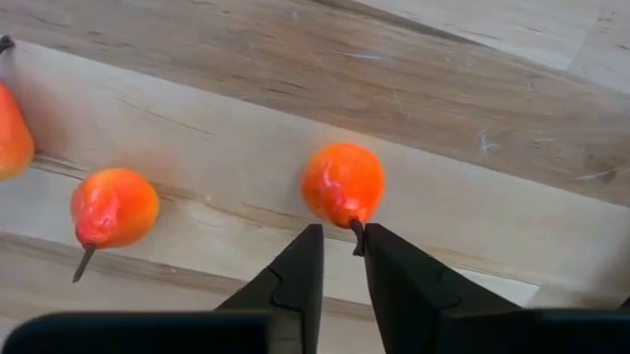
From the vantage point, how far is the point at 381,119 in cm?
13.6

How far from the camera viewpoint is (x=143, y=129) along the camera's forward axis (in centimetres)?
13.6

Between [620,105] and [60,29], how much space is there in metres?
0.21

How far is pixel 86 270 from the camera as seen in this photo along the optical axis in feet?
0.55

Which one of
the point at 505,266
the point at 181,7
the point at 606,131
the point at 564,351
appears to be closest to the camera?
the point at 564,351

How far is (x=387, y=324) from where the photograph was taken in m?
0.08

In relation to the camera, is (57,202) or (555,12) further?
(57,202)

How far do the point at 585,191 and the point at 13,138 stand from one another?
22.9 centimetres

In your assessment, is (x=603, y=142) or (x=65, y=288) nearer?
(x=603, y=142)

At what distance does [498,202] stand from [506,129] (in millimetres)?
35

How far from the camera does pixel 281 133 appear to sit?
0.14 m

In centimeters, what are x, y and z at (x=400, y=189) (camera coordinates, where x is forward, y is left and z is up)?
(15.0, -3.7, -0.5)

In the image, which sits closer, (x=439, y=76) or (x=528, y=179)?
(x=439, y=76)

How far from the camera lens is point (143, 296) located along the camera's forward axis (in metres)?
0.17

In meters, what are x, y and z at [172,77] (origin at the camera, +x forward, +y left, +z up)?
(0.127, 0.053, 0.037)

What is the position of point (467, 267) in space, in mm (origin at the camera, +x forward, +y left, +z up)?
(172, -76, -45)

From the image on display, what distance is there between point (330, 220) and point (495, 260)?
3.92 inches

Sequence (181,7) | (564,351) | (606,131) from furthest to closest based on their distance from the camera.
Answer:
(606,131)
(181,7)
(564,351)

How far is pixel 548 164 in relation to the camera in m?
0.15

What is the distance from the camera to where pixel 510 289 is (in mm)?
179

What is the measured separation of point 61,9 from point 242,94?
0.07m

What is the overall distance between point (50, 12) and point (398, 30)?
0.12m

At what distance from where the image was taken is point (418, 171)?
14.7 cm
